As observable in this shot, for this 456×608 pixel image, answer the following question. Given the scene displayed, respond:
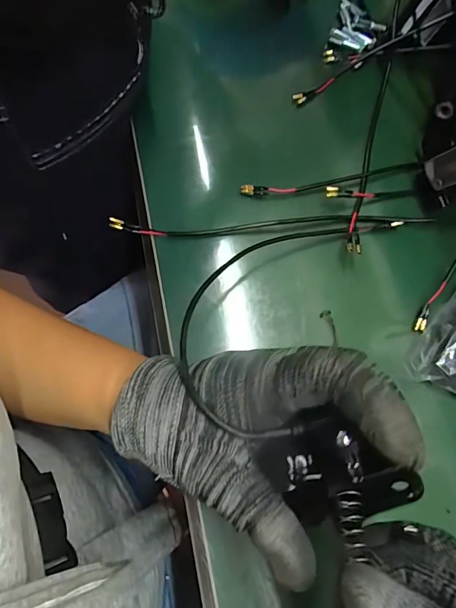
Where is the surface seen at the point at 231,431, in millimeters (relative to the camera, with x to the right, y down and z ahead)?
(2, 61, 193)

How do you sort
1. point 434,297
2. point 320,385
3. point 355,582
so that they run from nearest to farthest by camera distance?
point 355,582 → point 320,385 → point 434,297

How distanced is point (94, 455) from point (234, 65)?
535 millimetres

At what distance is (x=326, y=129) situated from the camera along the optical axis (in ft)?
2.03

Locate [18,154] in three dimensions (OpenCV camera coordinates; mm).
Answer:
(-149, -106, 290)

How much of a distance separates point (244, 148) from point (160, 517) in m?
0.54

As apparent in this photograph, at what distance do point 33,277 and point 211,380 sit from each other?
0.29m

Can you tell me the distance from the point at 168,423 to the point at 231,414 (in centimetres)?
3.3

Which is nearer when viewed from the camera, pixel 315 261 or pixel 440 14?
pixel 315 261

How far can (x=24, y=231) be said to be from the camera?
1.179ft

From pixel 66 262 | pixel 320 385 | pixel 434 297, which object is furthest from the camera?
pixel 66 262

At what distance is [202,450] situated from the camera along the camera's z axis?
19.2 centimetres

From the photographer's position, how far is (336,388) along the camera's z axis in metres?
0.17

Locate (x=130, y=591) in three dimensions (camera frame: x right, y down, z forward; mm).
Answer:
(-45, 133, 189)

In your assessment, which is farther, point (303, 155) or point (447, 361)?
point (303, 155)

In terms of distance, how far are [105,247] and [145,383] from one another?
8.84 inches

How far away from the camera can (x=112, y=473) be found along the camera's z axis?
32.8cm

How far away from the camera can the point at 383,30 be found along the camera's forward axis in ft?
1.31

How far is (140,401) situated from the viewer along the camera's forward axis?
216 millimetres

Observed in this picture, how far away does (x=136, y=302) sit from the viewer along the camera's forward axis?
0.47 metres

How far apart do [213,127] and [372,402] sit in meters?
0.55

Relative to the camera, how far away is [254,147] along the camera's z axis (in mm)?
653
